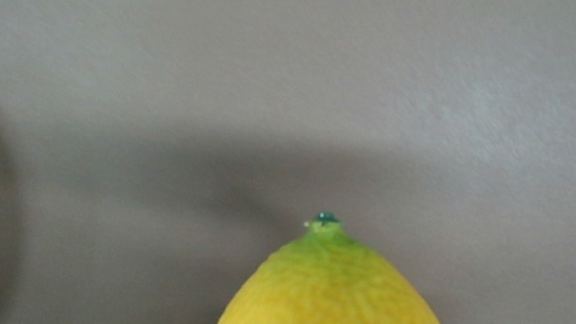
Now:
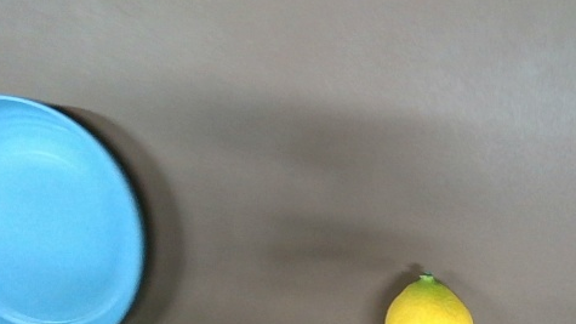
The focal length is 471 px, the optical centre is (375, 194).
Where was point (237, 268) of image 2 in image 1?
[102, 256]
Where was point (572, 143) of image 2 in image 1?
out of view
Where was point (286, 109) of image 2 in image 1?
[178, 8]
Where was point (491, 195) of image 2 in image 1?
[485, 135]
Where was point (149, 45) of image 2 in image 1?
out of view
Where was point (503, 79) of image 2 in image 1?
out of view
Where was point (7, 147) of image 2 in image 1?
out of view
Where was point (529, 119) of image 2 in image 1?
[537, 21]
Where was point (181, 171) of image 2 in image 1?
[12, 105]
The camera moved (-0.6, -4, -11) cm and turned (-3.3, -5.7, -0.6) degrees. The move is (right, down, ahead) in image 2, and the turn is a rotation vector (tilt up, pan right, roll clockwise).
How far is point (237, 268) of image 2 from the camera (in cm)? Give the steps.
In image 1: (102, 256)
Lens distortion: small
Without the rotation = (102, 256) rotated by (3.3, 5.7, 0.6) degrees = (162, 224)
Shift in x = 162 - 237 = -75 px
Pixels from centre = 162 - 375 = -213 px
Depth = (focal length * move right - pixels from centre * move ahead) / shift = (471 * (-0.6) - (-213) * (-11)) / (-75) = (-282.6 - 2343) / (-75) = -2625.6 / (-75) = 35.0 cm
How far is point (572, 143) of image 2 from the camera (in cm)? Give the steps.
In image 1: out of view, so can't triangulate
Depth ~ 30.9 cm
